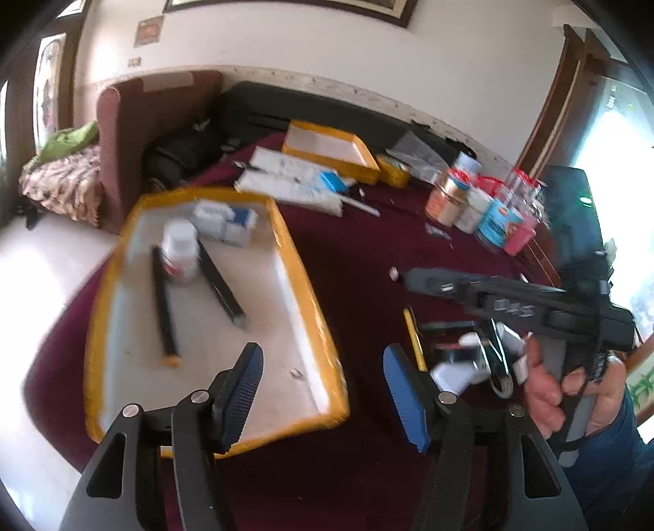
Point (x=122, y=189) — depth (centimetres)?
It's 92.9 centimetres away.
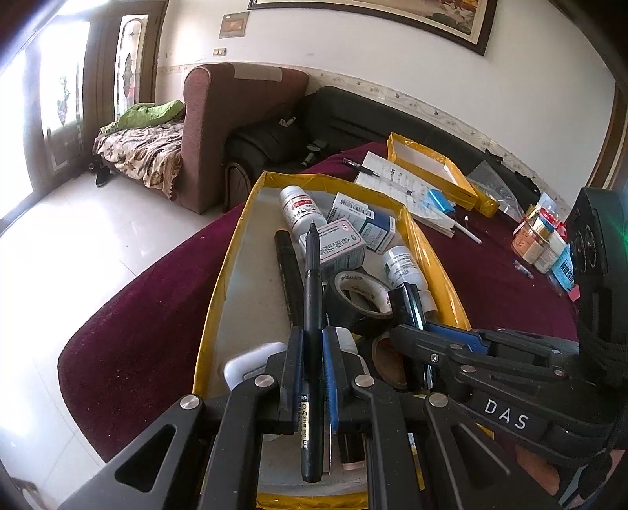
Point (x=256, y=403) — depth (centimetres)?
It's 6.8 centimetres away.
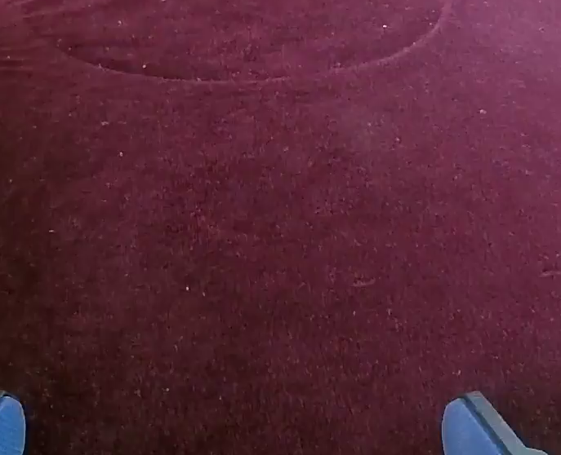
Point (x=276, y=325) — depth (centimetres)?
It's 13.1 centimetres away.
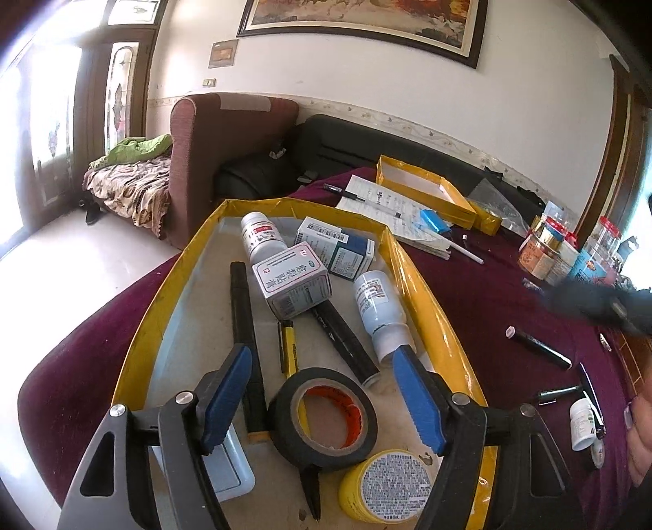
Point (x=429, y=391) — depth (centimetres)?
It's 7.7 centimetres away.
